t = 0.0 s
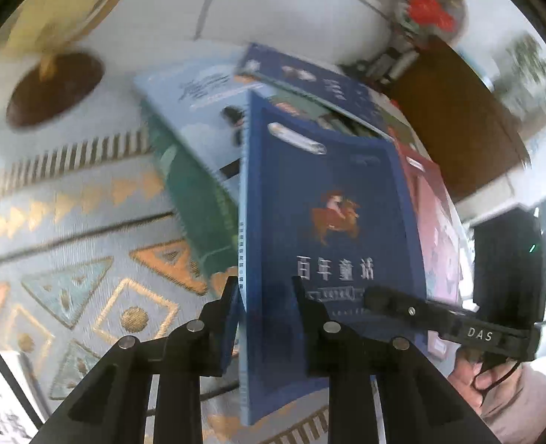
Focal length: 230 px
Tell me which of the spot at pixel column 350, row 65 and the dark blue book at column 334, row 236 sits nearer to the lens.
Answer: the dark blue book at column 334, row 236
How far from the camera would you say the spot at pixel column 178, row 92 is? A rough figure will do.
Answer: 0.18 metres
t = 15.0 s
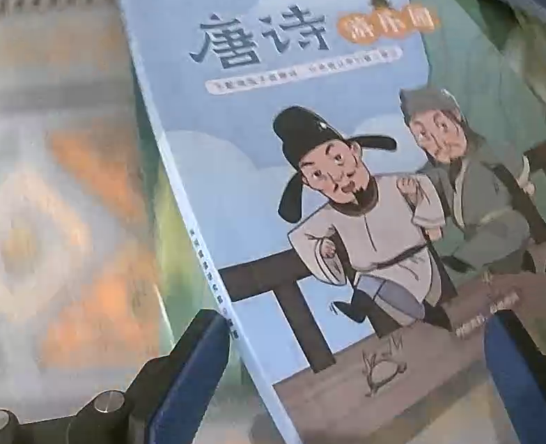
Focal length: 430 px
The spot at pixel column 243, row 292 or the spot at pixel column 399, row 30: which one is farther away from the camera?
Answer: the spot at pixel column 399, row 30
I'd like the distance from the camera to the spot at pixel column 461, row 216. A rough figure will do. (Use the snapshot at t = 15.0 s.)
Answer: 0.15 metres
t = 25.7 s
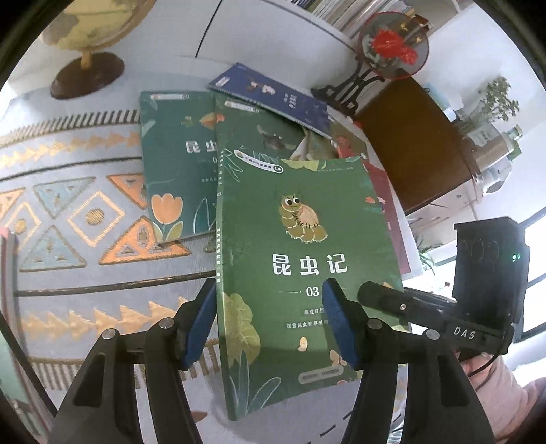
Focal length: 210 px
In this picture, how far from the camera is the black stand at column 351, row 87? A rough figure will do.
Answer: 0.44 metres
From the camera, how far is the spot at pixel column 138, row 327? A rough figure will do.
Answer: 0.13 metres
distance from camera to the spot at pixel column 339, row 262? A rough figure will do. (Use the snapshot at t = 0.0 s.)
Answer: 0.16 metres
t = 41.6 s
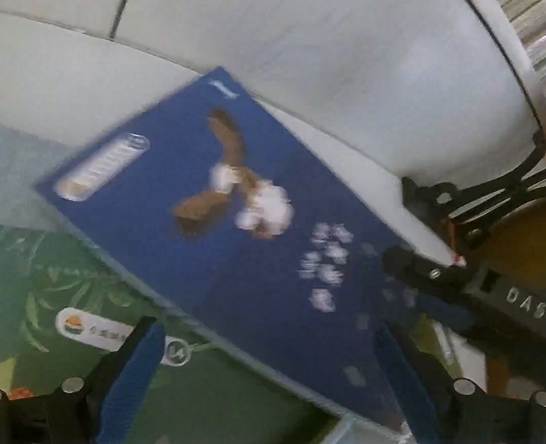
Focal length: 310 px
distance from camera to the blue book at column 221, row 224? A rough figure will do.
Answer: 0.16 metres
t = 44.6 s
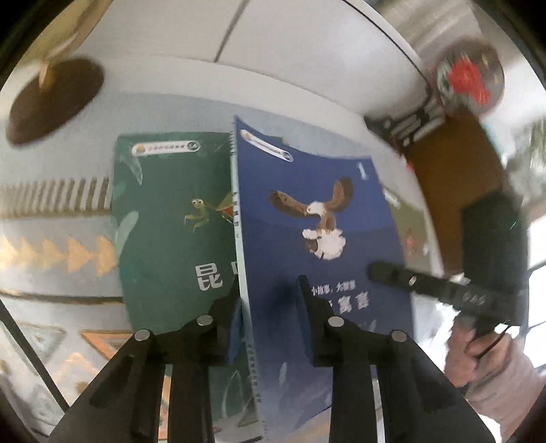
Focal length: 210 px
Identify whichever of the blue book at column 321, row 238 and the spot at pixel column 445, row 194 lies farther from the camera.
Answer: the spot at pixel column 445, row 194
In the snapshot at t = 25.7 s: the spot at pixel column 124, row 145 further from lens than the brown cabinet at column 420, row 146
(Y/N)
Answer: N
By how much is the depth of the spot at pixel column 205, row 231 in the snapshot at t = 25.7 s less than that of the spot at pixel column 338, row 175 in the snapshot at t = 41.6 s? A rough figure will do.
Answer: 0.07 metres
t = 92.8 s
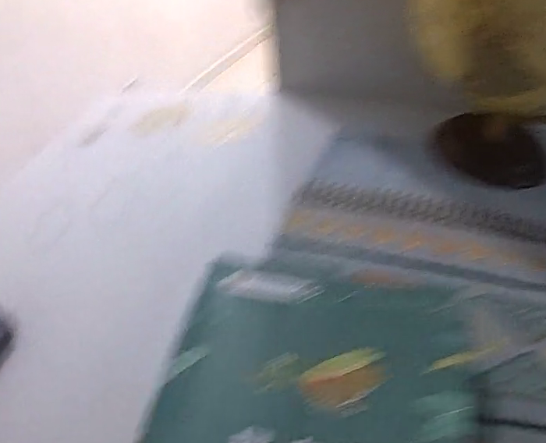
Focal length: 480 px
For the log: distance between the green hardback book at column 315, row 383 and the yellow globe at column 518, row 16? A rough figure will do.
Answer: 0.31 metres
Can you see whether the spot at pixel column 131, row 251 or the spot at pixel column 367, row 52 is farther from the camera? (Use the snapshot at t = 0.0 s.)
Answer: the spot at pixel column 367, row 52
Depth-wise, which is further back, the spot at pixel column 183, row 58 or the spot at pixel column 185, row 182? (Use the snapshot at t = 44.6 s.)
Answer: the spot at pixel column 183, row 58
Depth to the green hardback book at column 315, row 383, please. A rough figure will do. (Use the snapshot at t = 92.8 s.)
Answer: 0.24 metres
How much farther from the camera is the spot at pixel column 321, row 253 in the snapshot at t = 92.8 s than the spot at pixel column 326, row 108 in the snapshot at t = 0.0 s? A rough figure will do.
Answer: 0.15 metres
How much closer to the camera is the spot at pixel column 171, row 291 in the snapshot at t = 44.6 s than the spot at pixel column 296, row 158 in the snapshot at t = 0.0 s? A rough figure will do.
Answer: 0.06 metres
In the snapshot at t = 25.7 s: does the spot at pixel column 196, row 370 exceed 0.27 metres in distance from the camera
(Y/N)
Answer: N
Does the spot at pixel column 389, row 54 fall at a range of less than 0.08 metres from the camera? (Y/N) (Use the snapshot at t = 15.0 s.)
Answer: N
